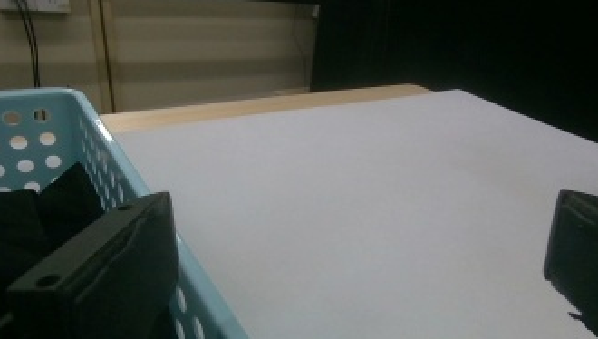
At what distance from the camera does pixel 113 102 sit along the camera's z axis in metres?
1.449

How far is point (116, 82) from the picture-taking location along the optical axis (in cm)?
142.9

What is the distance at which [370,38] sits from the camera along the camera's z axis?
1530 millimetres

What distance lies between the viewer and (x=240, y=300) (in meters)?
0.229

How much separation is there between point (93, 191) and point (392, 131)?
0.355 m

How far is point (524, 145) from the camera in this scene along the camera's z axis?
0.508 metres

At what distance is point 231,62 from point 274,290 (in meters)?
1.558

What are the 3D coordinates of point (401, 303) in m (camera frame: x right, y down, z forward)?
(0.064, 0.084, 0.239)

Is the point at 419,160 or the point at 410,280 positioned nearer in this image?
the point at 410,280

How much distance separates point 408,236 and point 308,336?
12.8cm

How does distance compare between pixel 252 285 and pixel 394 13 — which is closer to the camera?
pixel 252 285

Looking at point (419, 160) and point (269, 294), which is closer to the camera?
point (269, 294)

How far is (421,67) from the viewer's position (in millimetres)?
1331

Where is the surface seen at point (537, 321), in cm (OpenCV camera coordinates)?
(15.1, 9.6, 23.7)

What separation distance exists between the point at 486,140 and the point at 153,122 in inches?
16.64

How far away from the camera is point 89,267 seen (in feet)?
0.205

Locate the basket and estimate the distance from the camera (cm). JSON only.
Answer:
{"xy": [107, 149], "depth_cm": 19.6}

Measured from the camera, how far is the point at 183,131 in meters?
0.422
